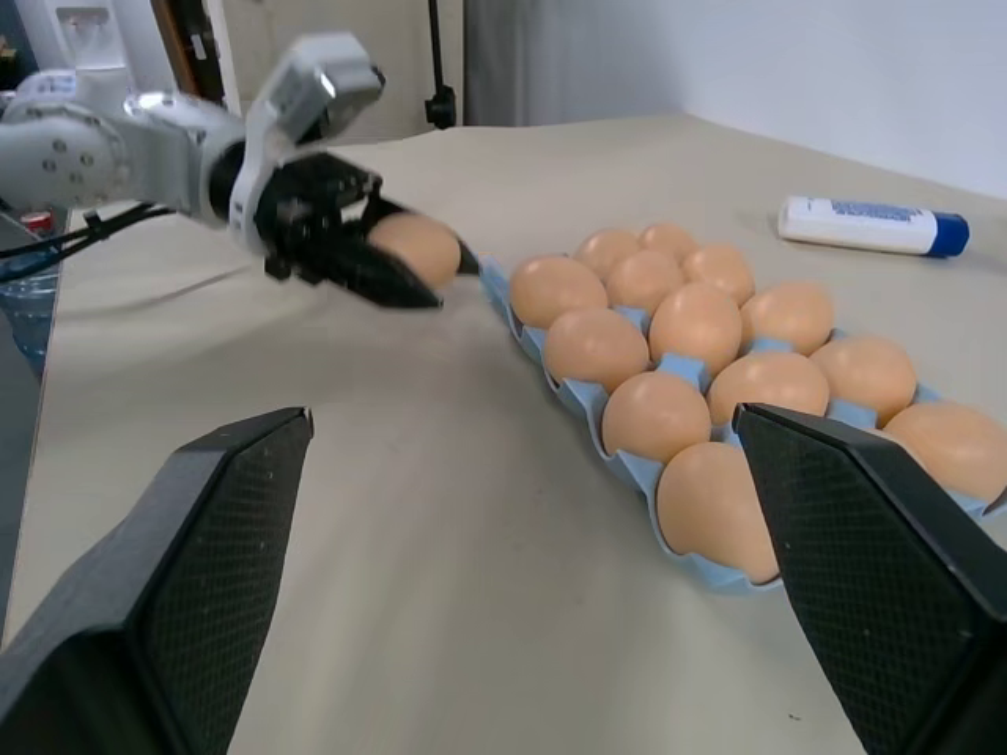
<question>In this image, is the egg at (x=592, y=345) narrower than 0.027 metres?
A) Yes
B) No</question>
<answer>B</answer>
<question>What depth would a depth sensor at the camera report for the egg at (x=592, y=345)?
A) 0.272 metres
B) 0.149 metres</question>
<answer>A</answer>
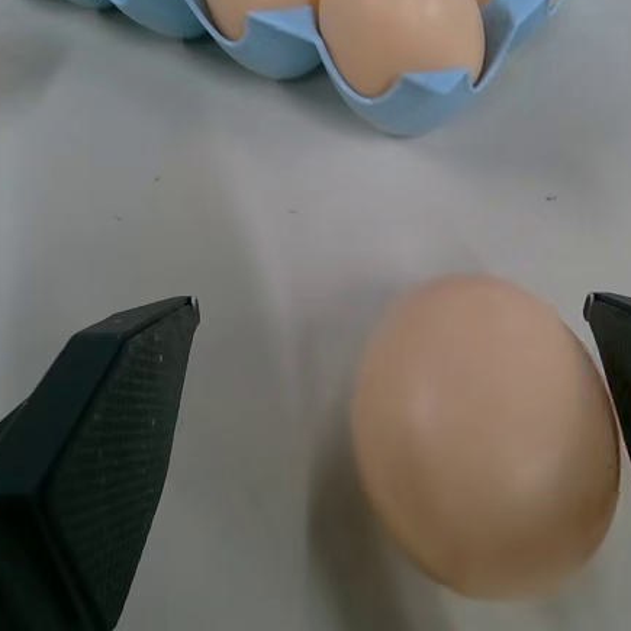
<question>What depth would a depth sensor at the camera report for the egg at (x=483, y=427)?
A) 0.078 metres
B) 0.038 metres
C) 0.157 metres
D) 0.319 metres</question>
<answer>A</answer>
